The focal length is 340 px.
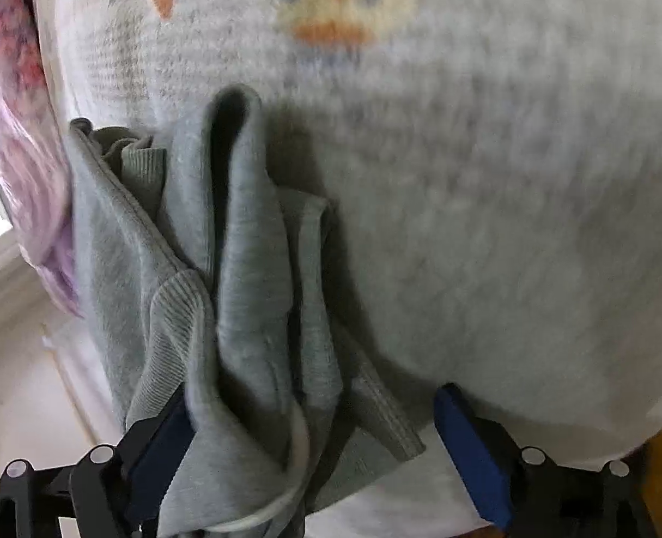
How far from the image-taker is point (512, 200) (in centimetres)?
5.7

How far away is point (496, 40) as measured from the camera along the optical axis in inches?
1.65

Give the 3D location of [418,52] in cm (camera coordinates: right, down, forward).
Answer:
(1.7, -4.1, 5.3)

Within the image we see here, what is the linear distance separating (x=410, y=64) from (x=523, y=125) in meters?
0.024

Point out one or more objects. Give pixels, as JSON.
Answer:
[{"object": "white drawstring", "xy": [283, 499]}, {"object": "bunched sweatshirt", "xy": [227, 325]}]

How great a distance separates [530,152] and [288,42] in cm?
5.9

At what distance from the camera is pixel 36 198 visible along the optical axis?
0.431 metres

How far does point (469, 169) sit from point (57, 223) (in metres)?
0.692

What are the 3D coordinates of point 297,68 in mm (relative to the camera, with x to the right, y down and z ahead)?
(-7, -49, 72)

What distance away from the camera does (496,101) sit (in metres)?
0.049

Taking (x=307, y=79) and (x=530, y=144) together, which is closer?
(x=530, y=144)

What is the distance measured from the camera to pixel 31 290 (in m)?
2.162

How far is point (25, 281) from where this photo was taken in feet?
7.100

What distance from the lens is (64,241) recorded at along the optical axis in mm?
530

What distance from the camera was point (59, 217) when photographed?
0.469 metres
